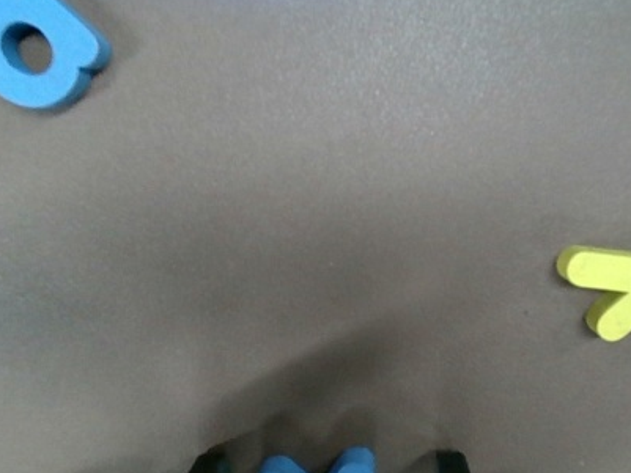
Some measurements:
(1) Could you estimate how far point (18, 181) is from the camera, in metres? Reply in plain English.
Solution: The estimated depth of point (18, 181) from the camera is 0.146 metres.
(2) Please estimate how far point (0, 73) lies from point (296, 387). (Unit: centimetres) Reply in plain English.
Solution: The distance of point (0, 73) from point (296, 387) is about 9.5 centimetres.
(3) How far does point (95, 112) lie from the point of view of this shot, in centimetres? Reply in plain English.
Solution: Seen from the camera, point (95, 112) lies at a depth of 14.2 centimetres.
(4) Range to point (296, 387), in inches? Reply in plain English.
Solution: From where the picture was taken, point (296, 387) is about 5.8 inches away.
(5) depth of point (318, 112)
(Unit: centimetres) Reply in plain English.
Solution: In this image, the depth of point (318, 112) is roughly 13.8 centimetres.
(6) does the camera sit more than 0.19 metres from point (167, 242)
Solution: no
